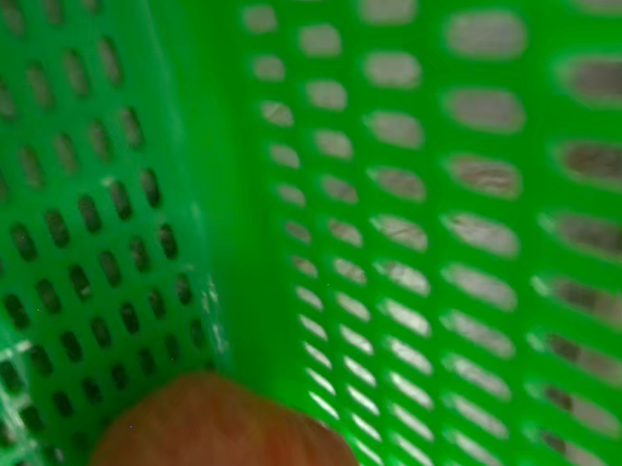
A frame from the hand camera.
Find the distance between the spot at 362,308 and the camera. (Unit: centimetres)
10.9 centimeters
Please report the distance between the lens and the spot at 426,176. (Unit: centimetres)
8.6 centimeters
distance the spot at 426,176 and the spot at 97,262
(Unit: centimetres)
6.6 centimeters
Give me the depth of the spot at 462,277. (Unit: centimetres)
9.0 centimeters
